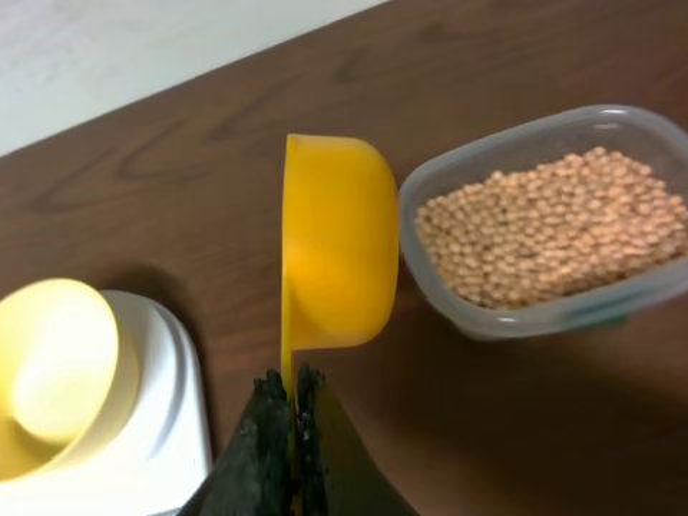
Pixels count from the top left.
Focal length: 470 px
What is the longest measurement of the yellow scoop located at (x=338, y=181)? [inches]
1.9
